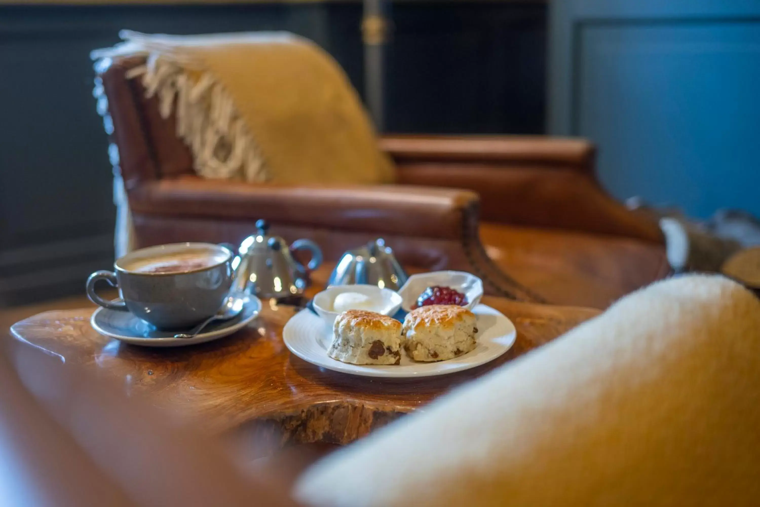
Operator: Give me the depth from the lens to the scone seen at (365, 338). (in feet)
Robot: The camera is 4 feet from the scone seen at (365, 338).
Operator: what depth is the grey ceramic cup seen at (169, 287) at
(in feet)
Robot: 4 feet, roughly.
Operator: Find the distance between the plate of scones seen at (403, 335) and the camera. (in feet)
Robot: 4 feet or so.
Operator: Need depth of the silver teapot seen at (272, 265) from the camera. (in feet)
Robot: Depth: 5 feet.
